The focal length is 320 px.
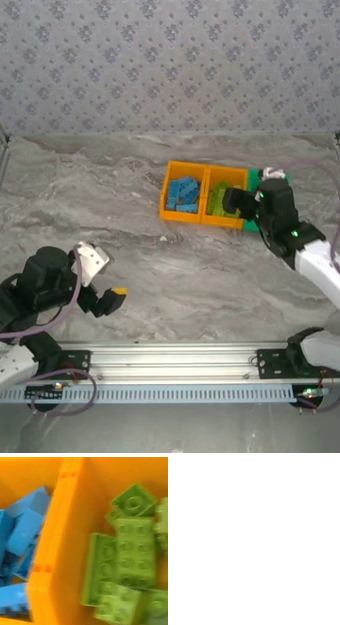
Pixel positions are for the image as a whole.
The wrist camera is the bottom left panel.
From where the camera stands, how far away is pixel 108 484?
1.069ft

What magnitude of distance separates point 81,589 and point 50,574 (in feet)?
0.166

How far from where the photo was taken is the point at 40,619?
26.1 cm

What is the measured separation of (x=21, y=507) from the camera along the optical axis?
35.4 cm

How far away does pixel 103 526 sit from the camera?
33.3 centimetres

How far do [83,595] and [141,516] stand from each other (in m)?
0.086

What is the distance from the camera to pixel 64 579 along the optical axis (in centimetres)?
26.5

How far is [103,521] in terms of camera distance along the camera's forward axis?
33.2cm

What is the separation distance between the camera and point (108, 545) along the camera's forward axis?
298 mm

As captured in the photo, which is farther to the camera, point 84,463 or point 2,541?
point 2,541

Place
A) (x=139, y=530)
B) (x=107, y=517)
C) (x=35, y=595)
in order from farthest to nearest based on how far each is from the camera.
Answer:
(x=107, y=517) > (x=139, y=530) > (x=35, y=595)

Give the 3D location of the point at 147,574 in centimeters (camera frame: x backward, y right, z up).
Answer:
(-27.7, 5.4, -2.9)

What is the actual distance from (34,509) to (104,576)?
0.089m

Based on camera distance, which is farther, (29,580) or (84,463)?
(84,463)

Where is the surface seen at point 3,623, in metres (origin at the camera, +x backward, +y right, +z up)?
(-0.289, -0.067, -0.069)

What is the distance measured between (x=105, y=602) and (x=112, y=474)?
0.399 feet

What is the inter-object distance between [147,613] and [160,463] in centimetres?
13.0

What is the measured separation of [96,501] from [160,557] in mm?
82

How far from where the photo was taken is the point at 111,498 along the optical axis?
0.343 meters

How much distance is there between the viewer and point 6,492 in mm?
378

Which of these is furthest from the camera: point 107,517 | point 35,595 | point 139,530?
point 107,517

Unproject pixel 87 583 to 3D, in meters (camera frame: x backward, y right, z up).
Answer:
(-0.289, 0.004, -0.036)
